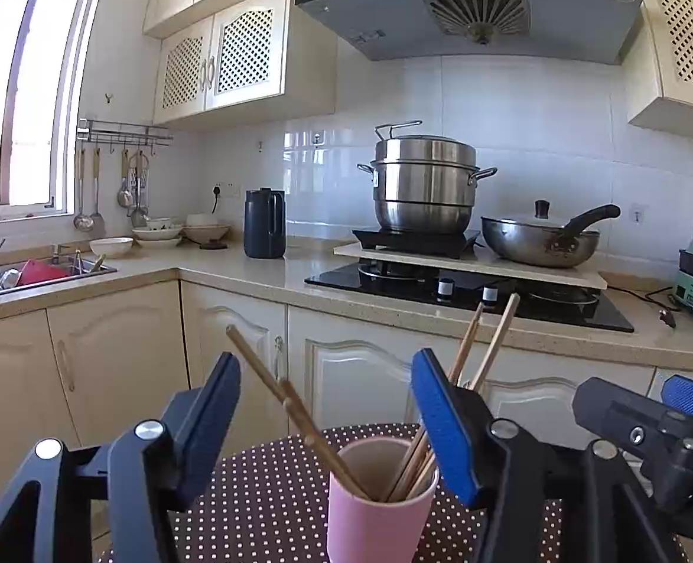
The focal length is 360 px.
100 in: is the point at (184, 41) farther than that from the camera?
nope
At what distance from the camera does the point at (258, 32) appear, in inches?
40.4 in
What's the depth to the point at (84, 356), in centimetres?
73.9 cm
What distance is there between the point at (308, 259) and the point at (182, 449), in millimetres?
1121 mm
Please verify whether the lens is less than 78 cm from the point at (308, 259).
nope
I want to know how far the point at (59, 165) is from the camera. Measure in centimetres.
106.2 cm
